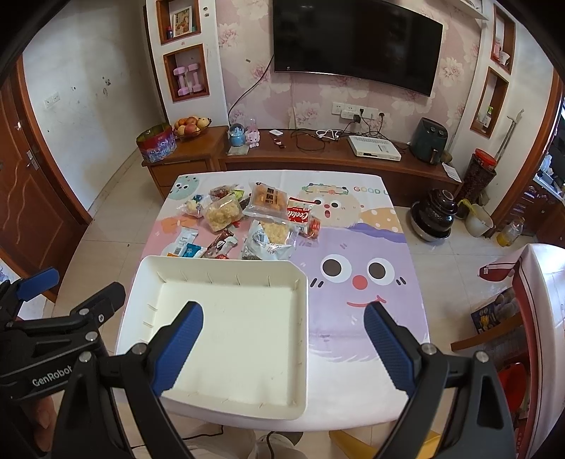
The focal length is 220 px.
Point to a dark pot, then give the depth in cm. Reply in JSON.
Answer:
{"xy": [432, 215], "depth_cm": 112.5}

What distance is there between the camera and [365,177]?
0.601 metres

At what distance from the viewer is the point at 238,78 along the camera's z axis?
1.075 m

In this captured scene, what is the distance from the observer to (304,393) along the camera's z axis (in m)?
0.237

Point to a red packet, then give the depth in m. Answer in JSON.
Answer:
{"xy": [298, 214], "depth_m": 0.471}

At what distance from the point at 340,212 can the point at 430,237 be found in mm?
1072

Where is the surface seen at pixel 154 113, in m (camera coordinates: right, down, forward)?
(-1.750, -1.767, 2.152)

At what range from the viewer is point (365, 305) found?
37.5 centimetres

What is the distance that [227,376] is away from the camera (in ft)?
0.997

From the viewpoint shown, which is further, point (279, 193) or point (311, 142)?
point (311, 142)

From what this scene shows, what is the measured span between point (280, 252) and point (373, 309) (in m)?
0.291

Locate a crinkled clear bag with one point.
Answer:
(270,237)

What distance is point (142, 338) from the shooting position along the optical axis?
0.312 metres

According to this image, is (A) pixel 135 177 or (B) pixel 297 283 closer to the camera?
(B) pixel 297 283

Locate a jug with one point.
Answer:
(478, 218)

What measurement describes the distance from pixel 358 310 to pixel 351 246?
14.5 cm

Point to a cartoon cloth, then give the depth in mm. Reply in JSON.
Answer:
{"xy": [356, 228], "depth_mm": 483}

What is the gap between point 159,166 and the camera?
1.077 metres

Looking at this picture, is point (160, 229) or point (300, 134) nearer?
point (160, 229)

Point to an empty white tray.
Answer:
(300,318)

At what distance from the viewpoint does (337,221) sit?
0.497m

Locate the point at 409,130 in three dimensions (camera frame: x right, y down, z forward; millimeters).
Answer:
(947, -849, 1263)

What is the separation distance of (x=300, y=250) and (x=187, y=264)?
229 millimetres
